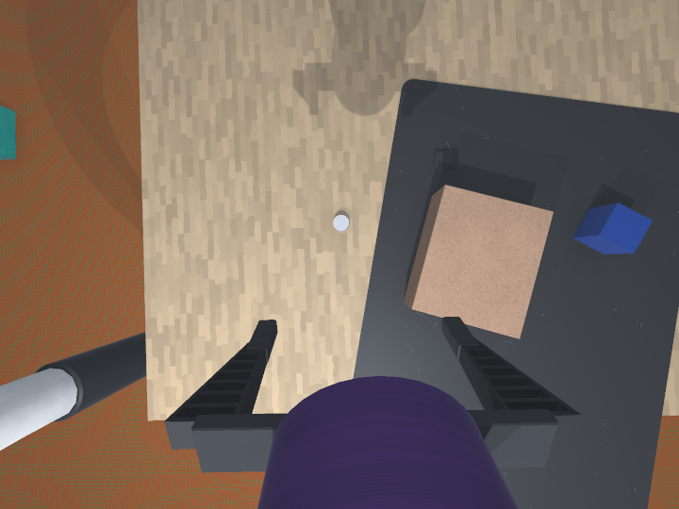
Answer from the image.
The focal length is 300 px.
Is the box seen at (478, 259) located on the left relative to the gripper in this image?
No.
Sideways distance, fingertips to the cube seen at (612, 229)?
Right: 34 centimeters.
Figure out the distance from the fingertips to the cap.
Around 30 centimeters.
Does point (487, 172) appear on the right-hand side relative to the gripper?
Yes.
